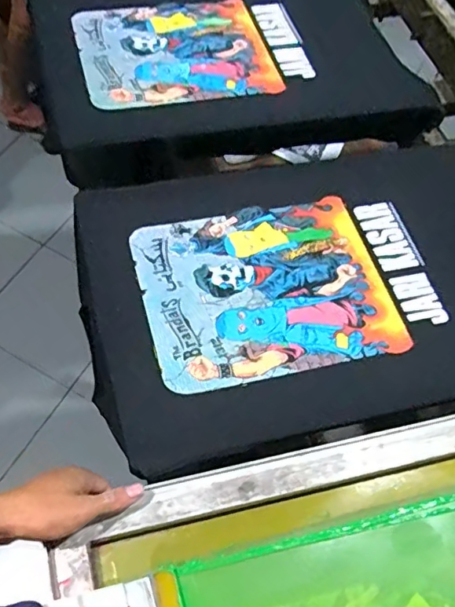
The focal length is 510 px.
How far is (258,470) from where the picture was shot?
1.706 ft

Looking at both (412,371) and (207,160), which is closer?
(412,371)

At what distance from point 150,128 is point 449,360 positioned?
57.0cm

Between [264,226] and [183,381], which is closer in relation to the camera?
[183,381]

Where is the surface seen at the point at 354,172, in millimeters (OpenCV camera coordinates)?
(212, -216, 924)

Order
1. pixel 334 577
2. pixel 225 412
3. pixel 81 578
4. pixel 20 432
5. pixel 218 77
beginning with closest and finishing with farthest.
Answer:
1. pixel 81 578
2. pixel 334 577
3. pixel 225 412
4. pixel 218 77
5. pixel 20 432

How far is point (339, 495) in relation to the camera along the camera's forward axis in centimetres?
54.3

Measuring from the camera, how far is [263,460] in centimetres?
53.0

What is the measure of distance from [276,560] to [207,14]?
92.4 centimetres

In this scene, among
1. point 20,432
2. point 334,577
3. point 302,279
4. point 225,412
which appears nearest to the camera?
point 334,577

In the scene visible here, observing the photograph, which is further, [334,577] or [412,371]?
[412,371]

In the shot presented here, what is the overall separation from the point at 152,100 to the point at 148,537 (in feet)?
2.161

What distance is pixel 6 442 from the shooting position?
1.373 meters

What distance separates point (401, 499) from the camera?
21.62 inches

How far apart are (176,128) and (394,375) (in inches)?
20.75

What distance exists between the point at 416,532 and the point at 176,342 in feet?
1.101

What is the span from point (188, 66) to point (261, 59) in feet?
0.417

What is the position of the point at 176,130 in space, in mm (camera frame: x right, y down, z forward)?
(-87, -279, 874)

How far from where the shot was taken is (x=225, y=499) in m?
0.496

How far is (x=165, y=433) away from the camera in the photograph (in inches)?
22.44

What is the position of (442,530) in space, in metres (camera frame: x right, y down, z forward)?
(0.227, 0.241, 0.537)

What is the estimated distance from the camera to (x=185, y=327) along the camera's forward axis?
631 mm

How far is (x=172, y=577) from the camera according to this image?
1.514 ft
